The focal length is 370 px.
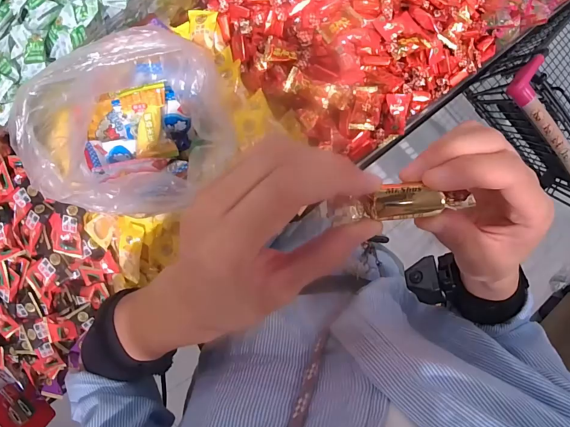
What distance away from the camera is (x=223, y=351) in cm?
29.1

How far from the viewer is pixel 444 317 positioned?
0.327 m

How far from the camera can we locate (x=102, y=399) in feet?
0.831

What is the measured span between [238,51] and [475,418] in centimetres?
40.8

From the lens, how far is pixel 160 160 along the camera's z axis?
0.323 meters

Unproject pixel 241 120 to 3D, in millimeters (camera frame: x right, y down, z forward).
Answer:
(-48, -99, 390)

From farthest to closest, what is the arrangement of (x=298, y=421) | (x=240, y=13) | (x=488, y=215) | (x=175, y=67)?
1. (x=240, y=13)
2. (x=175, y=67)
3. (x=298, y=421)
4. (x=488, y=215)

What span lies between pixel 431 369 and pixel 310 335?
114 millimetres

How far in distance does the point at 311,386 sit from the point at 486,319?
0.174 m

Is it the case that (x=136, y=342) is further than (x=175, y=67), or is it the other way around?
(x=175, y=67)

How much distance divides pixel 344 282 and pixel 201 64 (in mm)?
276

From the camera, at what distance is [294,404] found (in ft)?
0.761

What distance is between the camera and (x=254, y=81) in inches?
16.04

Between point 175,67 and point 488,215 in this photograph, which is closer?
point 488,215

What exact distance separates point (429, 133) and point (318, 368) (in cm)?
128.2

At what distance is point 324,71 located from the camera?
1.251ft

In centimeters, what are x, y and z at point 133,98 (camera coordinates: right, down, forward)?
(-12.6, -8.9, 27.6)

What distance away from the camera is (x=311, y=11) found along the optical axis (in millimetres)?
360

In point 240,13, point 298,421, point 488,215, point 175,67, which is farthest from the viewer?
point 240,13

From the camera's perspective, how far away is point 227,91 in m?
0.382

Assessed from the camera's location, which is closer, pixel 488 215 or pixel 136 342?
pixel 488 215

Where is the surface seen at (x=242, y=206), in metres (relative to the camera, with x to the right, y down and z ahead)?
(-0.015, -0.002, 0.134)

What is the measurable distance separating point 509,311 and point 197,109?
0.322 metres
